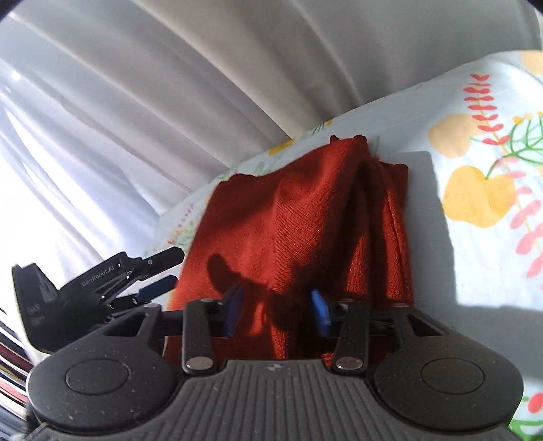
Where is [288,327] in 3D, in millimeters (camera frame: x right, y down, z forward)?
(8, 50, 124)

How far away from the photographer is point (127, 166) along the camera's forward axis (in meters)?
0.646

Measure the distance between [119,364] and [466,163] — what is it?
0.256 m

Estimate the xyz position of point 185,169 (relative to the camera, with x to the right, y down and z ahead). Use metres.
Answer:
(-0.230, -0.157, 0.615)

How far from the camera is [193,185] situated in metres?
0.655

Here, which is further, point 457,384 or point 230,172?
point 230,172

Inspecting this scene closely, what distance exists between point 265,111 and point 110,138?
43.6 centimetres

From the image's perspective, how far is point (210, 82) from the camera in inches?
14.85

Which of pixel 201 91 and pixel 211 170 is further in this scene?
pixel 211 170

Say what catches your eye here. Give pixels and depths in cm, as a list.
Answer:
- floral sheet (474, 169): 16.1 cm

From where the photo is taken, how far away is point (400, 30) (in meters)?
0.235

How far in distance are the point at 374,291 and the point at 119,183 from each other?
2.691 feet

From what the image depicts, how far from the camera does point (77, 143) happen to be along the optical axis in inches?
22.49

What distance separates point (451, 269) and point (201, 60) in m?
0.438

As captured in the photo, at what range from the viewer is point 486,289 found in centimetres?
11.8

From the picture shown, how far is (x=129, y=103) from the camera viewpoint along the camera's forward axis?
437 millimetres

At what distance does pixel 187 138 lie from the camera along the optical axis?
1.685ft

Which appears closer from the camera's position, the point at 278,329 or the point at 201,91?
the point at 278,329
